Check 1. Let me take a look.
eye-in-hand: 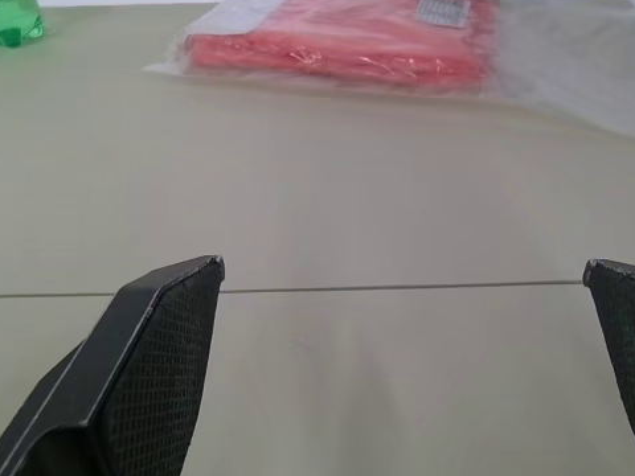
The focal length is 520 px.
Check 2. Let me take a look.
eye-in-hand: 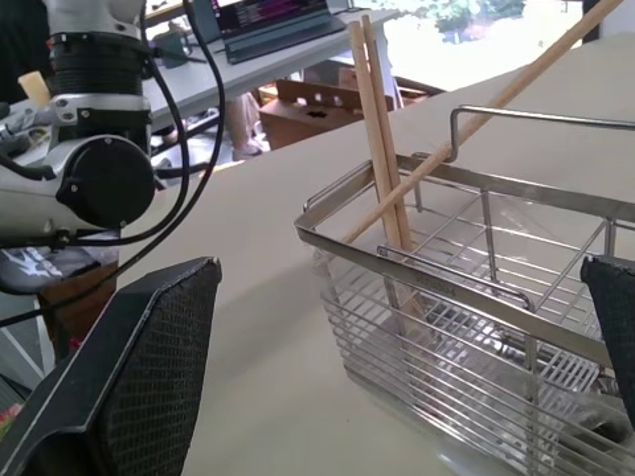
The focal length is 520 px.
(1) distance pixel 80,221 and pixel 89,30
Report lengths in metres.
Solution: ~0.126 m
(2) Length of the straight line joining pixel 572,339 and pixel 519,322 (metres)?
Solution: ~0.020 m
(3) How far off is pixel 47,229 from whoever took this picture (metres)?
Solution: ~0.336 m
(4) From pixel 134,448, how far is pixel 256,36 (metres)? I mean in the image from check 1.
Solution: ~0.363 m
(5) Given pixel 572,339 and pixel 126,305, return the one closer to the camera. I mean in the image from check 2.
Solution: Pixel 126,305
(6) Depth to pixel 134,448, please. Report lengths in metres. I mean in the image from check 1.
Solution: ~0.063 m
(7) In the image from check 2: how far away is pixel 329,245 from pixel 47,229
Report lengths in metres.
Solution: ~0.193 m
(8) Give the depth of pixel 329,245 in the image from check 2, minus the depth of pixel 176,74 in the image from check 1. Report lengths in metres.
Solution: -0.135 m
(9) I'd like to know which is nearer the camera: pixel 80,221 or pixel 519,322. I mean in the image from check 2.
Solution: Pixel 519,322
